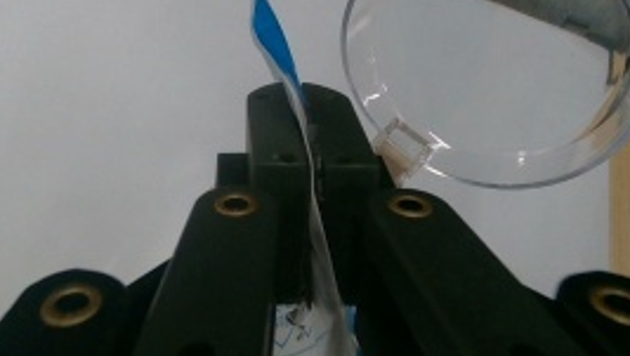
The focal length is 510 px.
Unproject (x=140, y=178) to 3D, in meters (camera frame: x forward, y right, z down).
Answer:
(0.255, -0.090, 0.000)

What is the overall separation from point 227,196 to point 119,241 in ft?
0.595

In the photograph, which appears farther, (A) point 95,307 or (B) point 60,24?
(B) point 60,24

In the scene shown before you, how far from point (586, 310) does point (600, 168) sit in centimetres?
31.0

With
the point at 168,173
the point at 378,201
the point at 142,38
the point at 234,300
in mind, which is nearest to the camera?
the point at 234,300

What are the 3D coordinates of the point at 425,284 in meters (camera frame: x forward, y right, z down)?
(0.066, 0.013, 0.013)

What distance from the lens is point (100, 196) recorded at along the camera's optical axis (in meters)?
0.246

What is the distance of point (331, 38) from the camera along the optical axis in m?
0.322

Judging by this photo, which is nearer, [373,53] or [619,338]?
[619,338]

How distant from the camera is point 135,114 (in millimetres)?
268

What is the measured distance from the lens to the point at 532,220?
309 mm

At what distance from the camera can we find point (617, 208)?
32.9 centimetres

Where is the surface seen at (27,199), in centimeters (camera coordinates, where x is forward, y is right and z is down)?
(23.6, -14.0, 1.1)

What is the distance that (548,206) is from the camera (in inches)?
12.46

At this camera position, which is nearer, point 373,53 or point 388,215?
point 388,215

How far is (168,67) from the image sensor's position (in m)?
0.284

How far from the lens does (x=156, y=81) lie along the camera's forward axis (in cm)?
27.9

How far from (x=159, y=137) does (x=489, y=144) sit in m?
0.171

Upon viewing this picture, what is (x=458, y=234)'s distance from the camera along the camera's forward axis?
0.076 meters

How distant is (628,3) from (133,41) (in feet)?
0.806

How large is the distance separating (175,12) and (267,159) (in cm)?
24.2

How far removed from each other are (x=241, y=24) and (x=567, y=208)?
0.731ft

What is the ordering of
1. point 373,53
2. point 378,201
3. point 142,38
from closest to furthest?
point 378,201, point 373,53, point 142,38
